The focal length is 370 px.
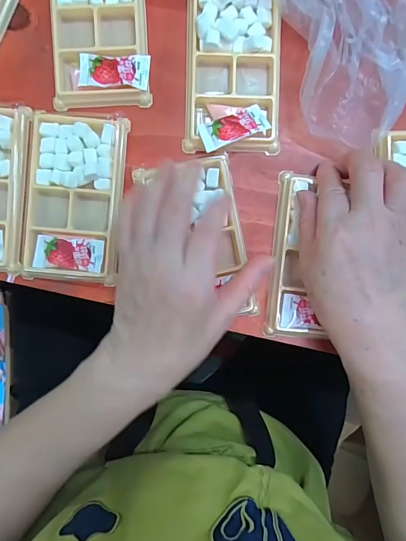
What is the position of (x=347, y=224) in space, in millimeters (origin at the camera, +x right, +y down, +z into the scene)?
(100, -32, 258)

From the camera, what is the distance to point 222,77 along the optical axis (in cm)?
68.6

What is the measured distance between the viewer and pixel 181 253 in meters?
0.243

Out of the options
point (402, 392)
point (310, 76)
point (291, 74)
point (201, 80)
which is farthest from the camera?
point (201, 80)

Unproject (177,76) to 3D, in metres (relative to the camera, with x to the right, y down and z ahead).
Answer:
(-0.022, -0.163, 0.311)

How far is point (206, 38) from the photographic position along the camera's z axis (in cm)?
29.5

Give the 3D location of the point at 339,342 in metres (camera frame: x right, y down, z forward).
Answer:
(0.100, 0.053, 0.271)

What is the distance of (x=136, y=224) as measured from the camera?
257 mm

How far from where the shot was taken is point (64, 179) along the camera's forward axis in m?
0.297

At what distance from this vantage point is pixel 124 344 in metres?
0.257

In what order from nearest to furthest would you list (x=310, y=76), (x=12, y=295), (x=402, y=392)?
(x=402, y=392), (x=310, y=76), (x=12, y=295)

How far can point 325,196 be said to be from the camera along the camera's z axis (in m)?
0.280

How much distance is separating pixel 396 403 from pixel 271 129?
0.226 m

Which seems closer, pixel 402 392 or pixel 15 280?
pixel 402 392

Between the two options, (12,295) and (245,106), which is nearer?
(245,106)

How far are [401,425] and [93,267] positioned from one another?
0.852 feet

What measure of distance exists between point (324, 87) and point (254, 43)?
2.66 inches

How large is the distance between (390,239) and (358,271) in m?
0.033

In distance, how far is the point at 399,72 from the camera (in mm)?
303

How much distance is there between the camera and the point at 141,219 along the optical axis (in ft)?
0.834

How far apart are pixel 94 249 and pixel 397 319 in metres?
0.234

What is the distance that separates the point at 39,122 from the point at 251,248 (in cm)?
20.3
